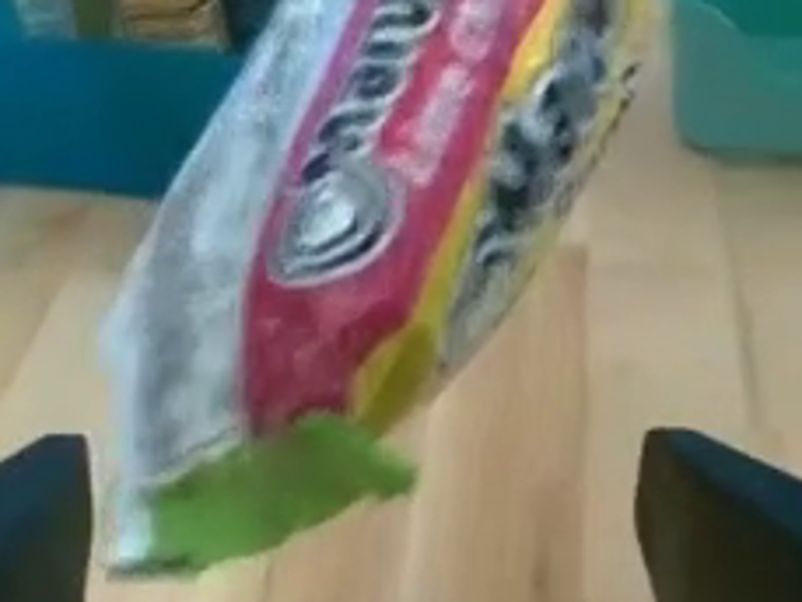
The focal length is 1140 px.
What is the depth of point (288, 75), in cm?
15.4
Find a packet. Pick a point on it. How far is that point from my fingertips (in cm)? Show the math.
Where the fingertips would meet: at (385, 485), depth: about 11.0 cm
Packet: at (379, 183), depth: about 13.9 cm
Forward = object depth - fingertip depth = 13.9 - 11.0 = 2.9 cm
Right of the fingertips: about 0.2 cm
Down from the fingertips: about -3.2 cm
Distance = sqrt(forward^2 + right^2 + down^2) = sqrt(2.9^2 + 0.2^2 + (-3.2)^2) = 4.3 cm
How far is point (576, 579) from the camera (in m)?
0.276
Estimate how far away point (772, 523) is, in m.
0.084
